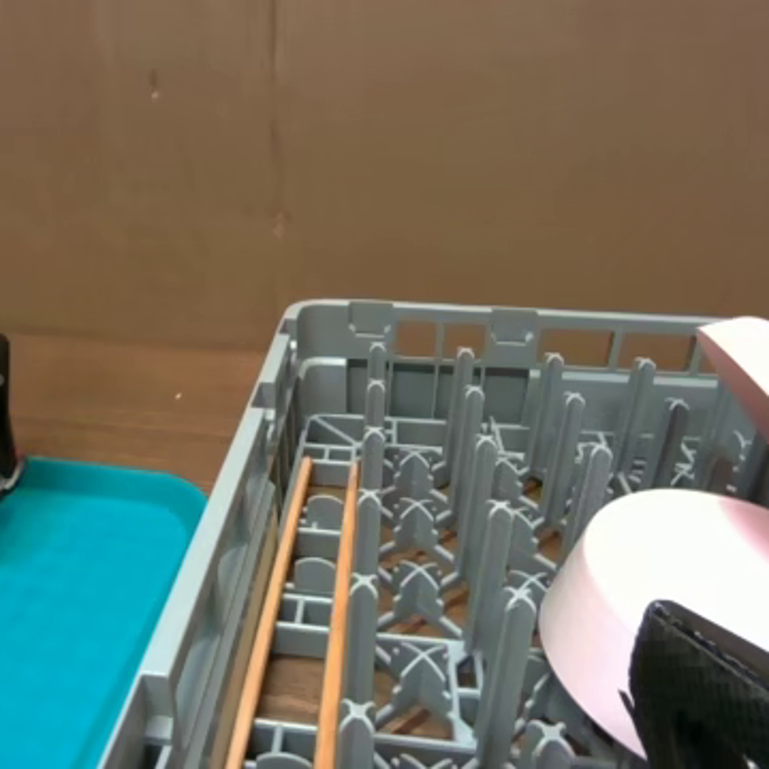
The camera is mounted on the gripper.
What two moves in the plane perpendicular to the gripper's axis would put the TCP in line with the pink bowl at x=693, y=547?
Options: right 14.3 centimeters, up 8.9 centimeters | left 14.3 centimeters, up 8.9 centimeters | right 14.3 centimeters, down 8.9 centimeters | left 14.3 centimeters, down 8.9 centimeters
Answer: right 14.3 centimeters, down 8.9 centimeters
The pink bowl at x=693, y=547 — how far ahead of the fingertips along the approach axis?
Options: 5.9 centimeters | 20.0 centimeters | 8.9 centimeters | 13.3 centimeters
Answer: 13.3 centimeters
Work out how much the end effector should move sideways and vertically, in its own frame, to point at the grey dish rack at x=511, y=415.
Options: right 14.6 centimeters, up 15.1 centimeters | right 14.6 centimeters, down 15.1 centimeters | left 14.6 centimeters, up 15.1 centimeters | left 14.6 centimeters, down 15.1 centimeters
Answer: right 14.6 centimeters, down 15.1 centimeters
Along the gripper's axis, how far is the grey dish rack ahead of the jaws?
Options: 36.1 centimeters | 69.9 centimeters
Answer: 36.1 centimeters
